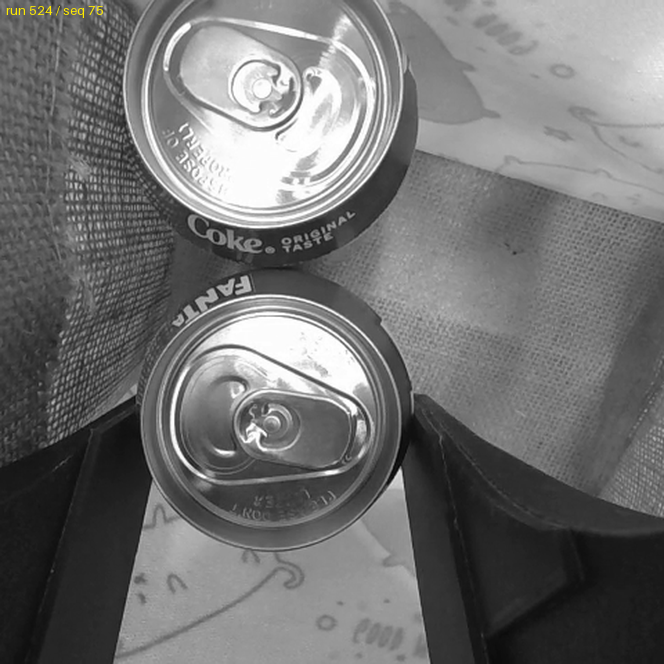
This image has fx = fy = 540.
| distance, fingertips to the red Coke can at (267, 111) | 3.0 in |
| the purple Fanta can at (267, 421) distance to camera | 4.5 in |
